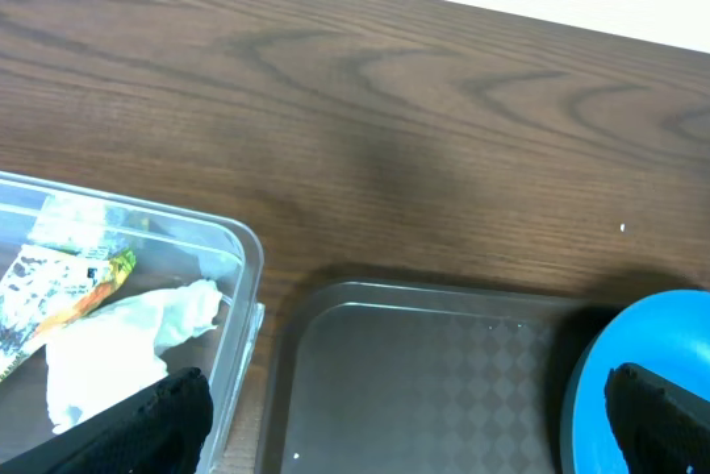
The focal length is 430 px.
How far would my fingertips travel in a straight line to get to the white tissue? About 211 millimeters
